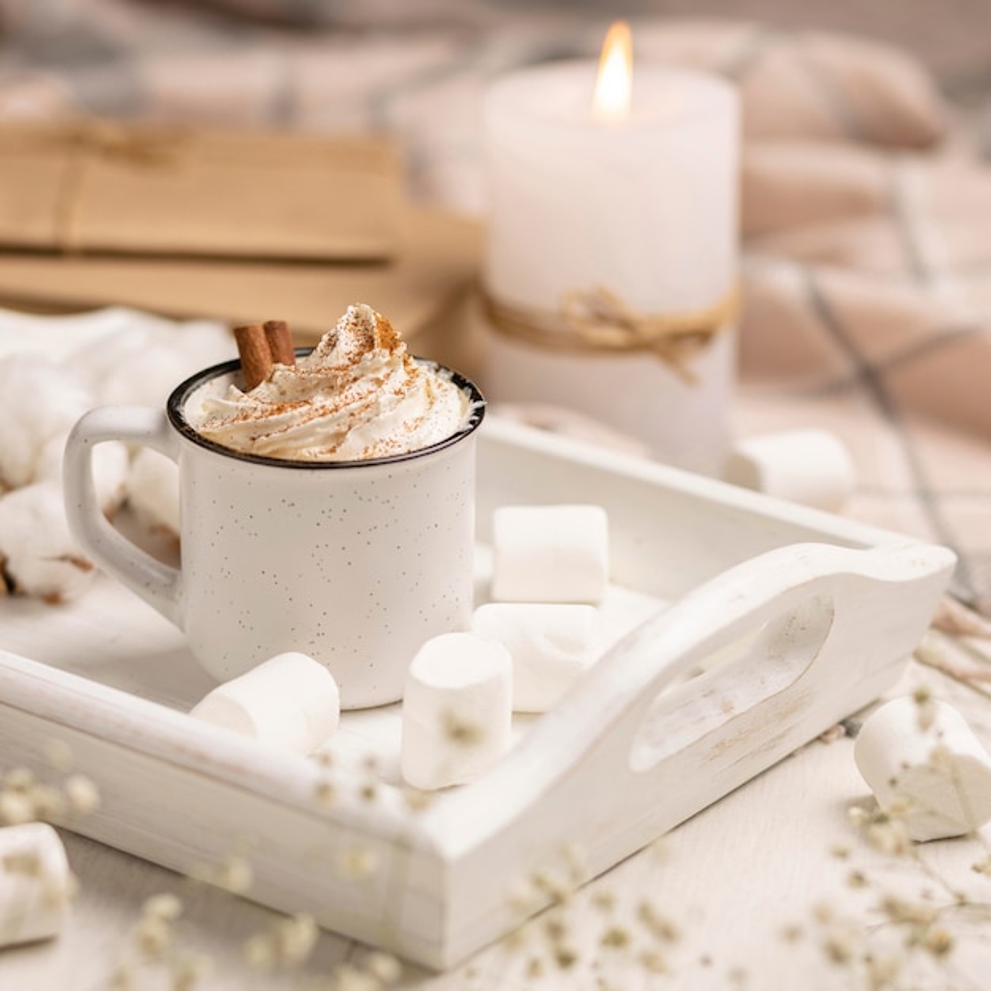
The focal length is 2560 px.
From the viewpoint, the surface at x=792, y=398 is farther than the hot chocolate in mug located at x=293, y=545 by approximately 14.0 in.
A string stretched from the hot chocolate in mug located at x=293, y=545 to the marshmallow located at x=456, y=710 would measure 2.4 in.
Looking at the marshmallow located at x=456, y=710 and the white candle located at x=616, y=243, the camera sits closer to the marshmallow.
